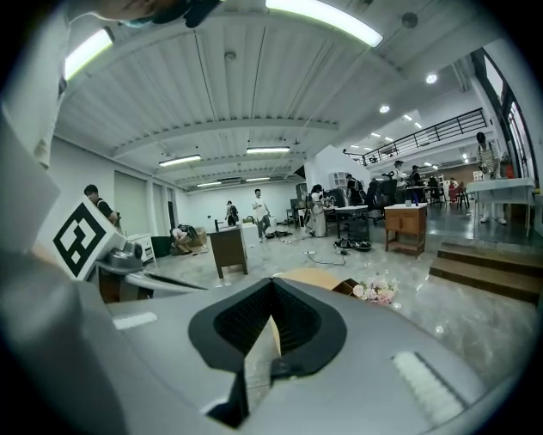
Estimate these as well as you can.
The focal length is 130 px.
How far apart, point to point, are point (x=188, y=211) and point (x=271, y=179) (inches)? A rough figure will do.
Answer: It's about 146 in.
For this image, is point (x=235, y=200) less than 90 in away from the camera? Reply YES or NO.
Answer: NO.
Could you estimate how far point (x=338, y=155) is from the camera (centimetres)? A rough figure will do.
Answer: That's 474 cm.
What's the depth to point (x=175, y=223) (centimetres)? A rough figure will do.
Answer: It's about 475 cm away.
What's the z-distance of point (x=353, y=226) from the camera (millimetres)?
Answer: It's roughly 2828 mm from the lens.
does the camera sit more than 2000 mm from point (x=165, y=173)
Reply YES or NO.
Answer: YES.
